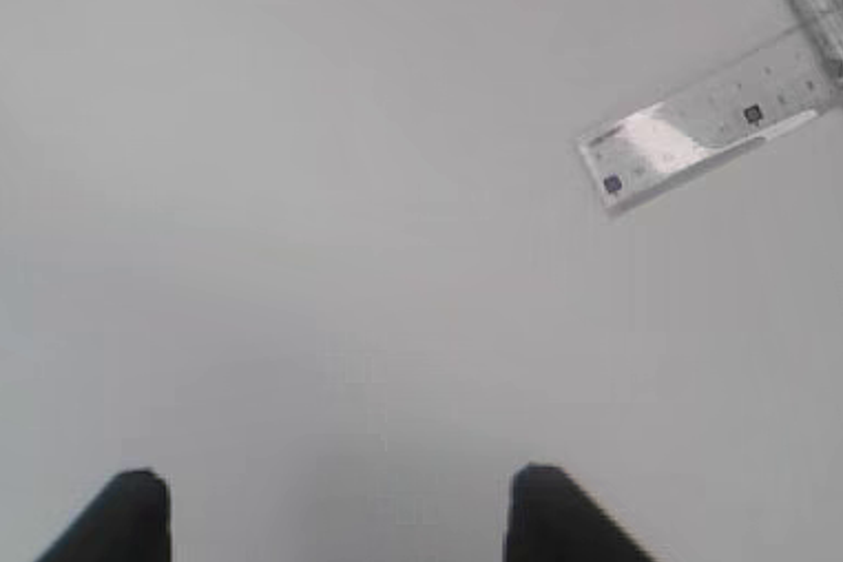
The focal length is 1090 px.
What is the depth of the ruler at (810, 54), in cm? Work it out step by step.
Actual span ≈ 2.8 cm
Edges: (797, 27), (835, 104)
Span in pixels = √((835 − 797)² + (104 − 27)²) = 86 px
Distance from the camera = focal length × actual span / span in pixels = 1090 × 2.8 / 86 = 35.5 cm
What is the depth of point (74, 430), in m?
0.35
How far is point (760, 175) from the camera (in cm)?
36.2
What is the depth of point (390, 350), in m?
0.36
